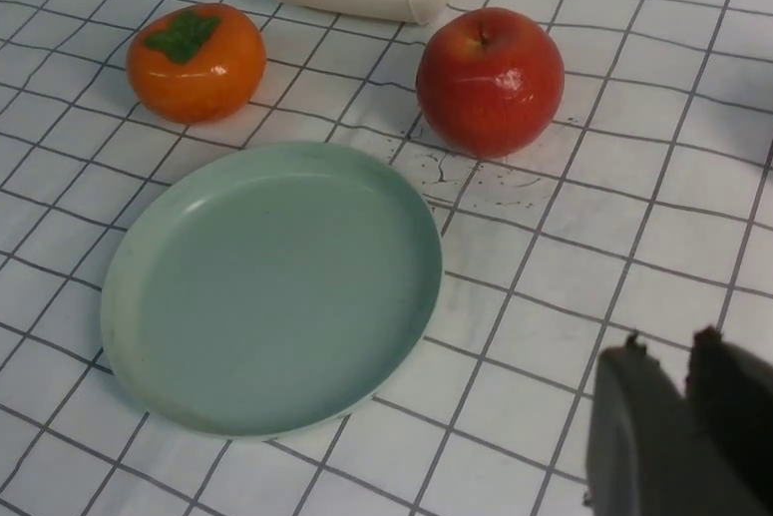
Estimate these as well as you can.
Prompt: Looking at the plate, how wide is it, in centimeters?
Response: I'd put it at 18.6 cm.

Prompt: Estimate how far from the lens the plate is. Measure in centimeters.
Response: Roughly 49.2 cm from the viewpoint.

